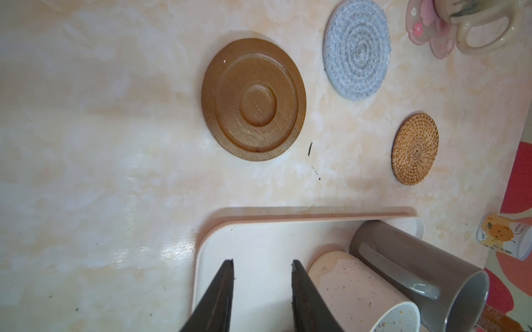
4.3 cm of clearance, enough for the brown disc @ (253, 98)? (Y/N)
N
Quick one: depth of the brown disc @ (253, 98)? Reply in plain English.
Somewhere near 18.7 cm.
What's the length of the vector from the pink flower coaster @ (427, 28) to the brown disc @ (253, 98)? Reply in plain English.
Roughly 28.8 cm in a straight line.
